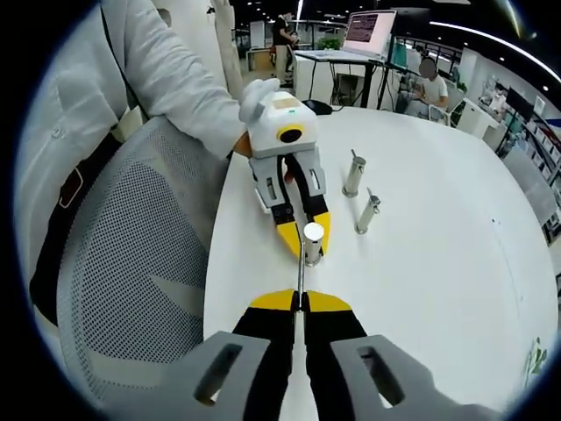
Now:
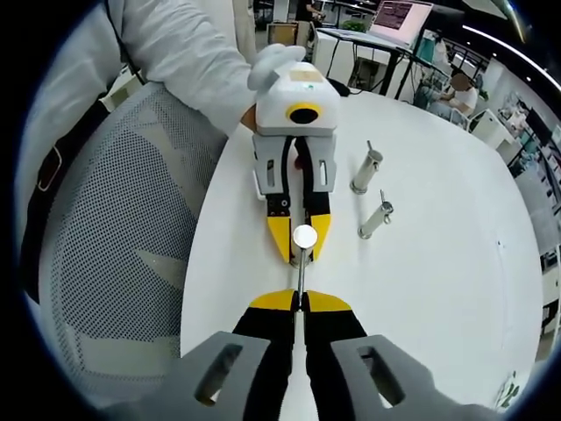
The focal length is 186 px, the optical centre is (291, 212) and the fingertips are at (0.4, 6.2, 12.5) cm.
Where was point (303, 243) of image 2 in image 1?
[313, 236]
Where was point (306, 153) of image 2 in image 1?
[296, 165]
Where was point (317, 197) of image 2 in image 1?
[315, 201]
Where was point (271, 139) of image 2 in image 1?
[265, 160]
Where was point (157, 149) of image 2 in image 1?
[165, 179]
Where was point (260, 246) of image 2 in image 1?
[272, 256]
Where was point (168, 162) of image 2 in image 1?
[176, 192]
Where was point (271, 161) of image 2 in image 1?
[269, 179]
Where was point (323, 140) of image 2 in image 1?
[309, 153]
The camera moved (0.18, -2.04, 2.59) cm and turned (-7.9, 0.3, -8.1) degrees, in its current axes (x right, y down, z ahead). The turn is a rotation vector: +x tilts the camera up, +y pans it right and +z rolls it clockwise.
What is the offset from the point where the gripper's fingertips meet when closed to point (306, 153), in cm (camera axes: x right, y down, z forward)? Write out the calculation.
In image 1: (296, 165)
Lens distortion: too large to triangulate
Depth by eye ≈ 18.5 cm
Right of the camera ≈ 1.5 cm
Down from the camera ≈ -6.1 cm
Offset = (right, down, depth) - fingertips = (1.5, -6.1, 18.5) - (0.4, 6.2, 12.5) = (1.1, -12.3, 6.0) cm
Is that point where the fingertips would close? no
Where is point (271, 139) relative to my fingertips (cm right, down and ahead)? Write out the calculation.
In image 1: (265, 160)
Lens distortion: too large to triangulate
Depth by eye ≈ 17.0 cm
Right of the camera ≈ -1.9 cm
Down from the camera ≈ -7.1 cm
Offset = (right, down, depth) - fingertips = (-1.9, -7.1, 17.0) - (0.4, 6.2, 12.5) = (-2.3, -13.3, 4.5) cm
Is that point where the fingertips would close? no
